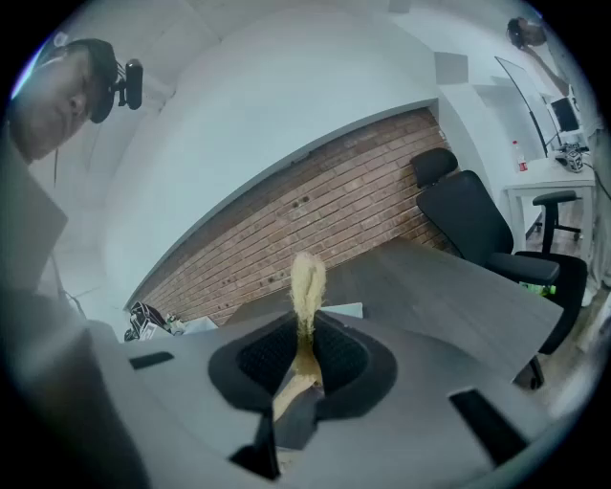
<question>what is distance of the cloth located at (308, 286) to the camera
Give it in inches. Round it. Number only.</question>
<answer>5</answer>
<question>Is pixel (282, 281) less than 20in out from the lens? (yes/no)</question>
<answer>no</answer>
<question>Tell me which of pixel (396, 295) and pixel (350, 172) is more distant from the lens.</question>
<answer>pixel (350, 172)</answer>
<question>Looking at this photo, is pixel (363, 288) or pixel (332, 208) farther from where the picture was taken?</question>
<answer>pixel (332, 208)</answer>
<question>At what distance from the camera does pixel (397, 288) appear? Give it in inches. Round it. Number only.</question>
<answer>16</answer>
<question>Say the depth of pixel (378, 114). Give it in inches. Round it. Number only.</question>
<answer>22</answer>
